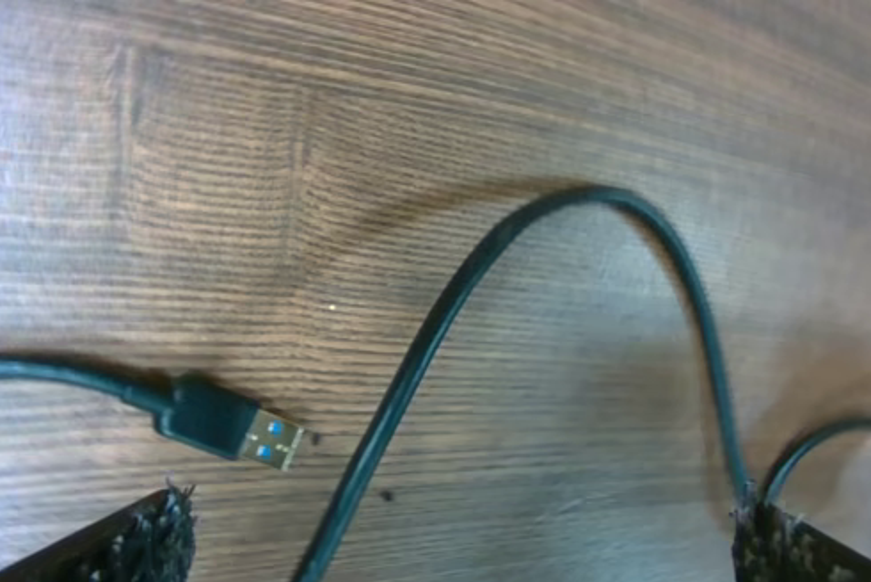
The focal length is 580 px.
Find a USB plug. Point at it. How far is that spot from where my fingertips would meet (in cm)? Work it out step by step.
Where the fingertips would meet: at (468, 526), depth: about 9.5 cm
USB plug: at (217, 420), depth: about 14.0 cm
Forward = object depth - fingertip depth = 14.0 - 9.5 = 4.5 cm
Right of the fingertips: about -6.1 cm
Down from the fingertips: about -1.0 cm
Straight-line distance = sqrt(forward^2 + right^2 + down^2) = sqrt(4.5^2 + (-6.1)^2 + (-1.0)^2) = 7.6 cm
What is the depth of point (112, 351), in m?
0.129
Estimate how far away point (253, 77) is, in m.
0.131
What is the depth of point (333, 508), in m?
0.159
